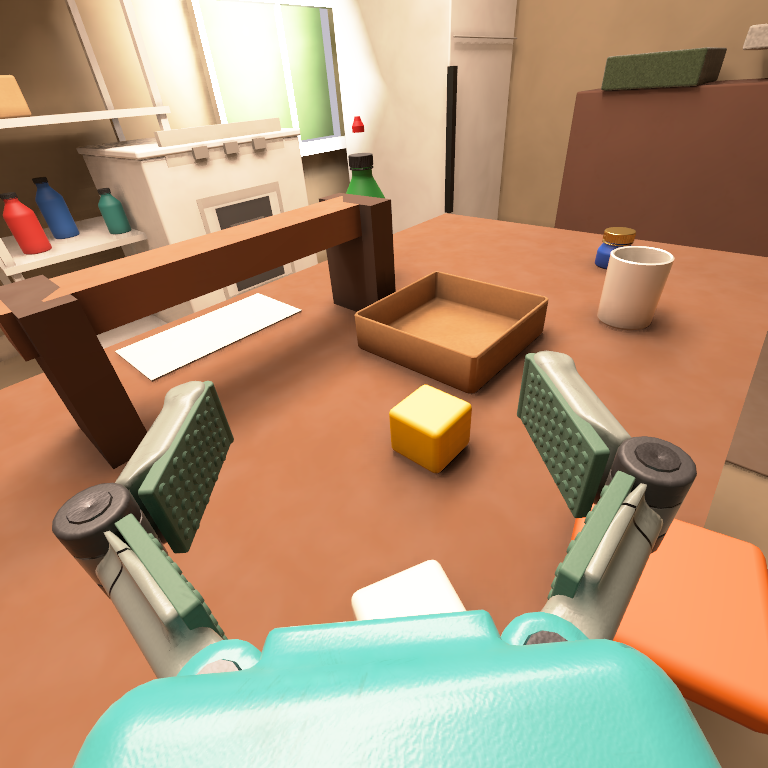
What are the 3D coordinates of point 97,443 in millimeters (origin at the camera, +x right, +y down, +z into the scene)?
(-261, 54, 381)

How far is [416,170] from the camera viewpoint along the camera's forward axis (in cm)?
270.2

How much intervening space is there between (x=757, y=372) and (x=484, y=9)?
7.632 ft

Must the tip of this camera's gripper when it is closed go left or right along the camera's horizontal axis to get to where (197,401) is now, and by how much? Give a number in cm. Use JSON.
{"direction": "left", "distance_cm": 5.0}

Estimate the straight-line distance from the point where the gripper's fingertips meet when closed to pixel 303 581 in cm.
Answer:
21.7

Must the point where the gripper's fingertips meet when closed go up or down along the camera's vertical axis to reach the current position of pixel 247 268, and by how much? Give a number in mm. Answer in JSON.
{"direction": "up", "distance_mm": 130}

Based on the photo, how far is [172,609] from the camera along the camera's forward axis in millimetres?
71

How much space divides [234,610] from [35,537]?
19.5cm

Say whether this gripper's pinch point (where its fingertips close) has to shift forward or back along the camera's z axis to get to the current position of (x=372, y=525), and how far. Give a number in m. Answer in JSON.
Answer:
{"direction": "forward", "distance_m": 0.194}

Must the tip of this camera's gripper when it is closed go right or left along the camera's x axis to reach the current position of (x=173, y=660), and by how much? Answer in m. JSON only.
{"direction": "left", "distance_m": 0.032}

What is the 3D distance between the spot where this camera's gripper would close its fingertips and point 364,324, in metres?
0.394

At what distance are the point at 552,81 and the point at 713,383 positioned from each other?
296.2 centimetres

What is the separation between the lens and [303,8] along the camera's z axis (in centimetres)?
286.1

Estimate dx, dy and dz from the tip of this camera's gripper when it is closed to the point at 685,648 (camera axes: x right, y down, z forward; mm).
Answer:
(164, 137, 86)

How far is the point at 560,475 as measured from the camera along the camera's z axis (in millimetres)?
113

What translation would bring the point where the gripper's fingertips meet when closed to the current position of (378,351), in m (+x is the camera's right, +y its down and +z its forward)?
(-0.003, -0.045, 0.392)

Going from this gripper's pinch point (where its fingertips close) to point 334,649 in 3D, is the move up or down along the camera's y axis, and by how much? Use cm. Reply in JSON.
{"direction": "down", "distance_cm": 3.1}

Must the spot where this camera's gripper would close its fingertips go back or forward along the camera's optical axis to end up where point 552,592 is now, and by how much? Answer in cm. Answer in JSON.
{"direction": "back", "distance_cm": 6.0}

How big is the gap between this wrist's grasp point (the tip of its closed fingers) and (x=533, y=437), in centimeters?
5.2

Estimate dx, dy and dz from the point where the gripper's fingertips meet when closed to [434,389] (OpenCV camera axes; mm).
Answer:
(51, 1, 252)
